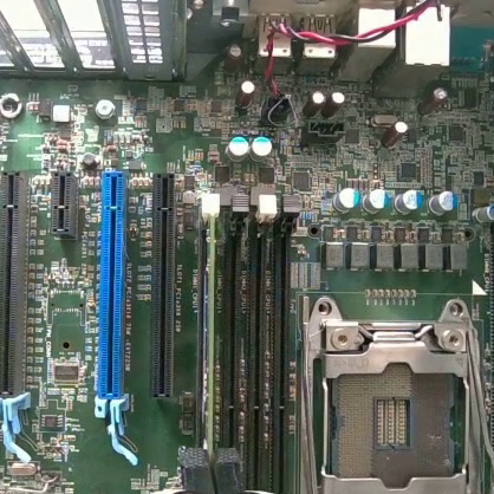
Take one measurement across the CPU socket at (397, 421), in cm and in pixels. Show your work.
Actual span ≈ 7.7 cm
Endpoints: (301, 419), (486, 424)
Apparent span = √((486 - 301)² + (424 - 419)²) = 185 px
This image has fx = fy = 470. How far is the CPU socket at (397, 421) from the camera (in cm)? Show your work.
Depth = focal length × actual span / apparent span = 470 × 7.7 / 185 = 19.6 cm
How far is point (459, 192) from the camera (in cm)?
19.9
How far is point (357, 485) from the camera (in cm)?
18.8
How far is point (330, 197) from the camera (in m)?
0.198
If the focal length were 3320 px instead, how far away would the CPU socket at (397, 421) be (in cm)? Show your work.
Depth = focal length × actual span / apparent span = 3320 × 7.7 / 185 = 138.2 cm
